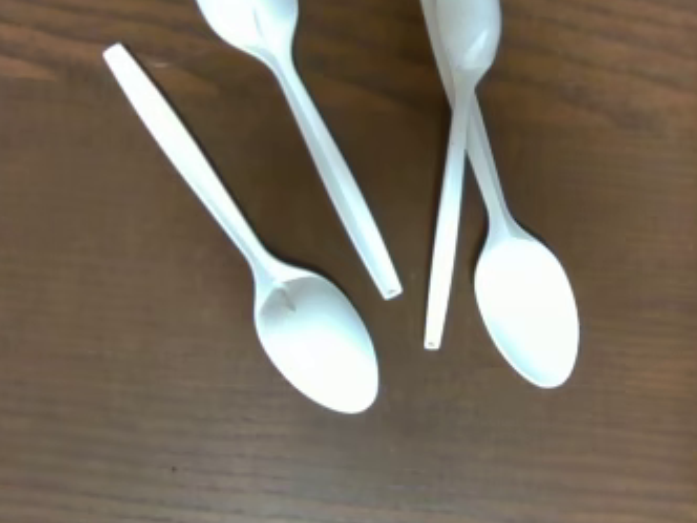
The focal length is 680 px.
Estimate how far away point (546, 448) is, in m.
0.273
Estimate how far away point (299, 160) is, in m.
0.268
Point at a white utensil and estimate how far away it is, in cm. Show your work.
Position in the image: (309, 326)
Opposite edges: (119, 44), (362, 409)
Size in pixels = √((362 - 119)² + (409 - 44)²) = 438 px
Real size ≈ 16.9 cm
Depth = focal length × real size / size in pixels = 680 × 16.9 / 438 = 26.2 cm
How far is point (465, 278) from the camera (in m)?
0.273
